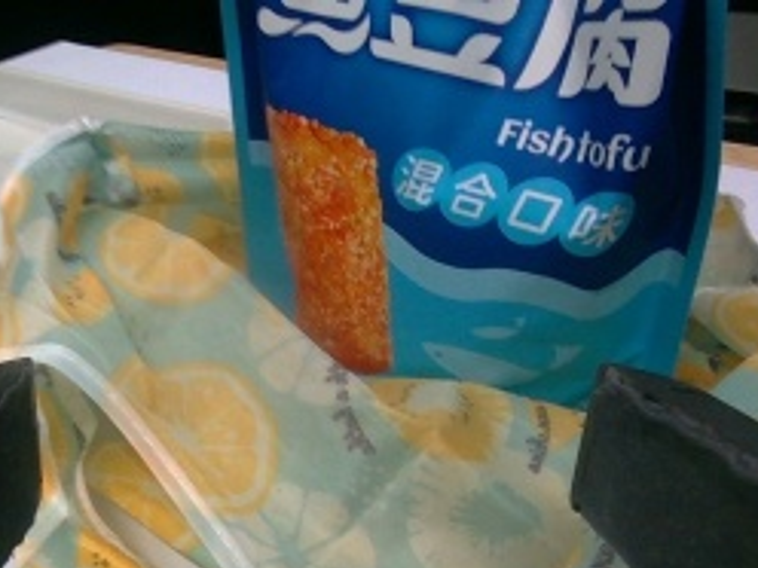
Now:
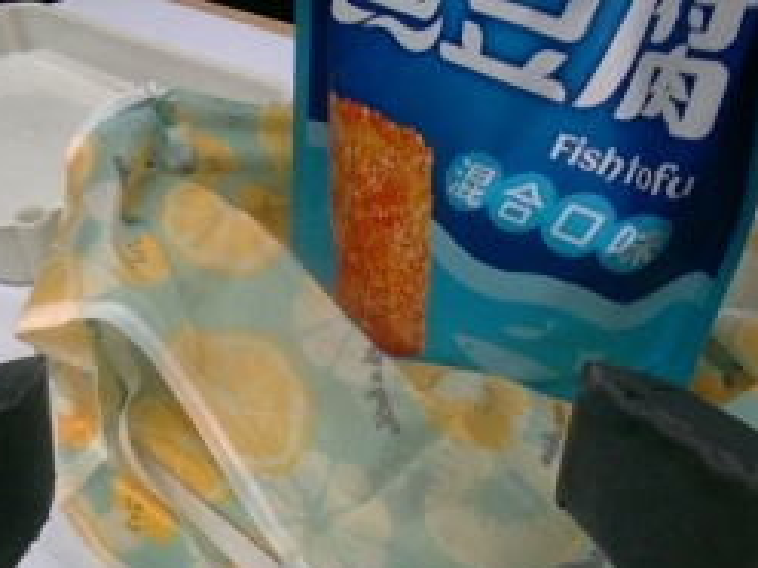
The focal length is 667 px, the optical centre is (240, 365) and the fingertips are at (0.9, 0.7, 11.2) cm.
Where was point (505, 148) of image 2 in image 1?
[450, 140]
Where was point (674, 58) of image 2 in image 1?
[610, 25]
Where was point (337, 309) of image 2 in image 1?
[296, 330]
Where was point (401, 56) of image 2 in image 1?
[333, 60]
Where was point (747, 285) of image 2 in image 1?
[719, 262]
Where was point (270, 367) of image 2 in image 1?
[229, 398]
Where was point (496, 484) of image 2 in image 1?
[483, 498]
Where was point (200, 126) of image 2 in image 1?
[140, 158]
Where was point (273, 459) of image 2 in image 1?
[241, 496]
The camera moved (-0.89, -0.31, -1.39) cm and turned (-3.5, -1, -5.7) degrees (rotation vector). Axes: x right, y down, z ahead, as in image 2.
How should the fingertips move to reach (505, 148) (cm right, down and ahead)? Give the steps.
Same point in image 1: (450, 140)
Lens distortion: small
With the camera's turn undone = (450, 140) rotated by (3.5, 1, 5.7) degrees = (492, 116)
Parallax in y = 116 − 148 = -32 px
Pixels from centre = 116 − 365 = -249 px
Depth = (focal length × move down − pixels from centre × move ahead) / parallax = (667 × (-0.31) − (-249) × (-1.39)) / (-32) = (-206.77 − 346.11) / (-32) = -552.88 / (-32) = 17.3 cm
Right of the camera = (x − centre x) × depth / focal length = (505 − 240) × 17.3 / 667 = 6.9 cm
Down from the camera = (y − centre y) × depth / focal length = (148 − 365) × 17.3 / 667 = -5.6 cm
Offset = (right, down, depth) − fingertips = (6.9, -5.6, 17.3) − (0.9, 0.7, 11.2) = (6.0, -6.3, 6.1) cm
Would the fingertips close on that exact spot? no
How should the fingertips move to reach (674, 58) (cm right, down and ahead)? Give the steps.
Same point in image 1: (610, 25)
Lens distortion: small
With the camera's turn undone = (610, 25) rotated by (3.5, 1, 5.7) degrees = (673, 9)
Parallax in y = 9 − 58 = -49 px
Pixels from centre = 9 − 365 = -356 px
Depth = (focal length × move down − pixels from centre × move ahead) / parallax = (667 × (-0.31) − (-356) × (-1.39)) / (-49) = (-206.77 − 494.84) / (-49) = -701.61 / (-49) = 14.3 cm
Right of the camera ≈ 9.4 cm
Down from the camera ≈ -6.7 cm
Offset = (right, down, depth) − fingertips = (9.4, -6.7, 14.3) − (0.9, 0.7, 11.2) = (8.5, -7.4, 3.1) cm
Would the fingertips close on that exact spot? no
